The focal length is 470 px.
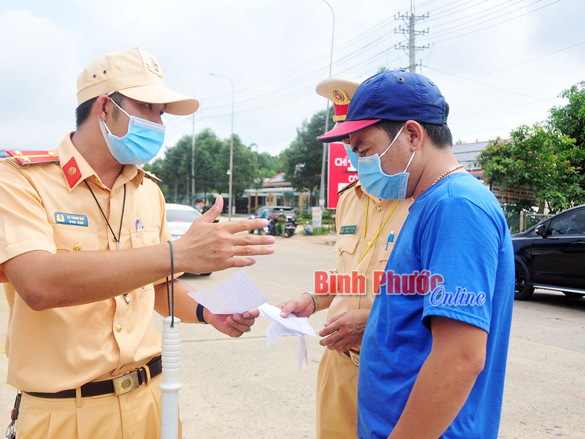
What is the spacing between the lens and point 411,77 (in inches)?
60.0

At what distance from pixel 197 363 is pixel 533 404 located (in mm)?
2923

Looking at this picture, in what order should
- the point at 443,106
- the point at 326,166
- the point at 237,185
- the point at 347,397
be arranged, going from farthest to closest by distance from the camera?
the point at 237,185
the point at 326,166
the point at 347,397
the point at 443,106

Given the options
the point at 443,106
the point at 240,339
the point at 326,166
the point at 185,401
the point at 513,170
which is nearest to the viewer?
the point at 443,106

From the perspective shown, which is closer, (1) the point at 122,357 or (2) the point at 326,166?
(1) the point at 122,357

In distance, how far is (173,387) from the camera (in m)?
1.49

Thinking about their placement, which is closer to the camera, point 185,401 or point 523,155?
point 185,401

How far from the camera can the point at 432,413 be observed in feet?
3.99

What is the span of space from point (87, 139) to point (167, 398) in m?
1.05

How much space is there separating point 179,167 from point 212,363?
53.6 metres

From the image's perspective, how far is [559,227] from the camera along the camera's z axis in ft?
26.3

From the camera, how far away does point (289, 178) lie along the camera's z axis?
42.1 meters

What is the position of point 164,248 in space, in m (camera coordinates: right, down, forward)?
(-0.40, 0.09, 1.44)

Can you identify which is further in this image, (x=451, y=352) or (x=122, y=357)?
(x=122, y=357)

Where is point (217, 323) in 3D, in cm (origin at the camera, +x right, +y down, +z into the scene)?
(-33, 46, 206)

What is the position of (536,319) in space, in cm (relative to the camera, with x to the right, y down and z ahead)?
(345, 142, 688)

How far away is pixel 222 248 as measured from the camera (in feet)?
4.75

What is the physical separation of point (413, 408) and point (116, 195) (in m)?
1.35

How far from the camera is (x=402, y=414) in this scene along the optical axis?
1.27m

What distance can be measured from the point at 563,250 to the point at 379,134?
7.40 m

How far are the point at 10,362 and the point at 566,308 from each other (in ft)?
27.2

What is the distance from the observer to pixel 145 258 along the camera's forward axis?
1428 millimetres

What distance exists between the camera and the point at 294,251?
56.7 feet
